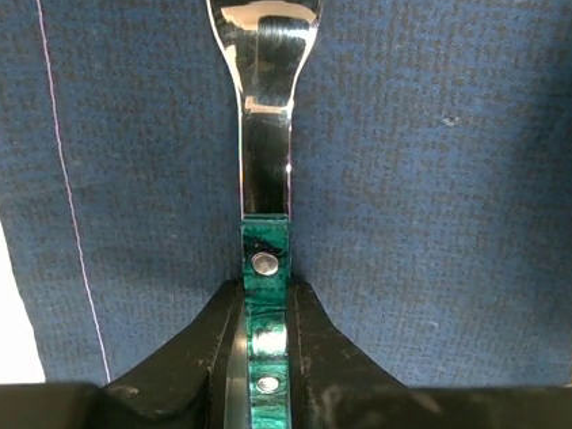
Question: How far away does the point at (541, 23) sit from the point where this was shot? Tell me briefly.
Answer: Looks like 10.7 cm.

Question: How far into the scene is the point at (559, 238), counting from the camera? Tell me briefly.
Answer: Somewhere near 13.3 cm.

Question: How far away from the viewer does the point at (166, 105) sit? Tell me briefly.
Answer: Looks like 12.0 cm.

Question: From the camera, how far is the point at (167, 54)? Answer in a sentence.
Answer: It's roughly 11.4 cm from the lens.

Question: What's the depth of the point at (330, 169) in this frame? Answer in a sentence.
Answer: The point at (330, 169) sits about 12.6 cm away.

Question: what is distance of the point at (86, 259) to the camera
Tell me briefly.
Answer: Estimated at 14.5 cm.

Question: How far does the point at (399, 212) lie from the point of view of this shot? Answer in a sentence.
Answer: I'd estimate 13.2 cm.

